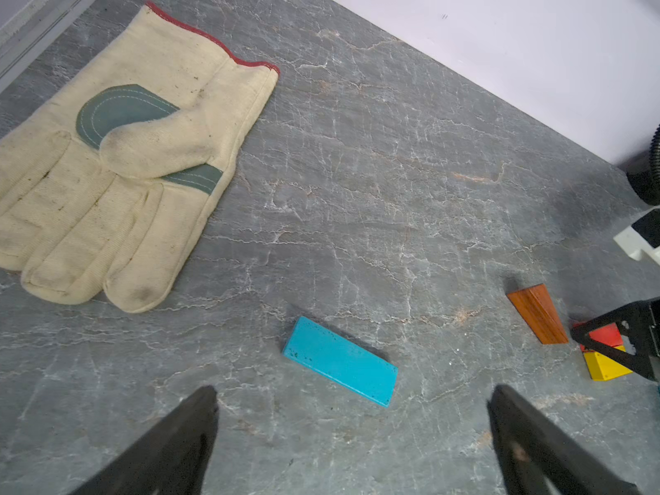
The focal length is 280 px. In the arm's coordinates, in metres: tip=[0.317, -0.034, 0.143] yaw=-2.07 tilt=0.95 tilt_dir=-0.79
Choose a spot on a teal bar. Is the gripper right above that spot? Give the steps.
Teal bar: at (316, 347)
Going straight down, the gripper lands at: (282, 390)
Offset right in the image: about 0.021 m
Offset up in the image: about 0.027 m
Image right, in the arm's axes = (cos(yaw), sin(yaw)) = (cos(-2.07), sin(-2.07)) = (-0.479, -0.878)
Image up, in the arm's axes = (-sin(yaw), cos(yaw)) = (0.878, -0.479)
Move = offset right * image right + offset up * image up = 0.021 * (-0.479, -0.878) + 0.027 * (0.878, -0.479) = (0.014, -0.031) m
Goal = tip + move = (0.317, -0.034) + (0.014, -0.031) = (0.331, -0.065) m
Distance to move = sqrt(0.014^2 + (-0.031)^2) = 0.034 m
Lined up (within 0.02 m)? 0.034 >= 0.02, so no
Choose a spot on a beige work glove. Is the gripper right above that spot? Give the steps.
Beige work glove: at (93, 222)
Going straight down, the gripper lands at: (282, 390)
Offset right in the image: about -0.138 m
Offset up in the image: about 0.097 m
Image right, in the arm's axes = (cos(yaw), sin(yaw)) = (cos(-2.07), sin(-2.07)) = (-0.479, -0.878)
Image up, in the arm's axes = (-sin(yaw), cos(yaw)) = (0.878, -0.479)
Move = offset right * image right + offset up * image up = -0.138 * (-0.479, -0.878) + 0.097 * (0.878, -0.479) = (0.151, 0.075) m
Goal = tip + move = (0.317, -0.034) + (0.151, 0.075) = (0.468, 0.041) m
Distance to move = sqrt(0.151^2 + 0.075^2) = 0.169 m
Lined up (within 0.02 m)? 0.169 >= 0.02, so no
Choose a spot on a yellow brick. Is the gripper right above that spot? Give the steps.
Yellow brick: at (604, 368)
Going straight down, the gripper lands at: (282, 390)
Offset right in the image: about 0.355 m
Offset up in the image: about 0.016 m
Image right, in the arm's axes = (cos(yaw), sin(yaw)) = (cos(-2.07), sin(-2.07)) = (-0.479, -0.878)
Image up, in the arm's axes = (-sin(yaw), cos(yaw)) = (0.878, -0.479)
Move = offset right * image right + offset up * image up = 0.355 * (-0.479, -0.878) + 0.016 * (0.878, -0.479) = (-0.156, -0.319) m
Goal = tip + move = (0.317, -0.034) + (-0.156, -0.319) = (0.161, -0.353) m
Distance to move = sqrt((-0.156)^2 + (-0.319)^2) = 0.355 m
Lined up (within 0.02 m)? 0.355 >= 0.02, so no
